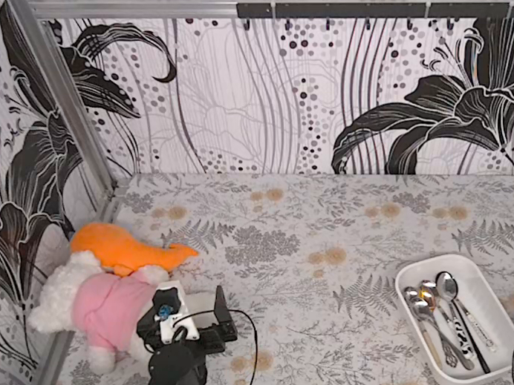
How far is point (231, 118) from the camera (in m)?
1.15
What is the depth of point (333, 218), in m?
1.17
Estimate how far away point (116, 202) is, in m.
1.22
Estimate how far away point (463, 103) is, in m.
1.13
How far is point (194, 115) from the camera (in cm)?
114.3
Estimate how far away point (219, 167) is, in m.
1.25
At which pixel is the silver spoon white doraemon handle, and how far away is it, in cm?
(417, 304), 99.9 cm
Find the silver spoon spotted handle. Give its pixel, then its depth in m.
(460, 337), 0.958 m
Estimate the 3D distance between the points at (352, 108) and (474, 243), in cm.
38.0
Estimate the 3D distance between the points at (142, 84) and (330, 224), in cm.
47.1
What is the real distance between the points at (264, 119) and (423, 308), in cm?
51.6
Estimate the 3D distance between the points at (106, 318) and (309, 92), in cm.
57.5
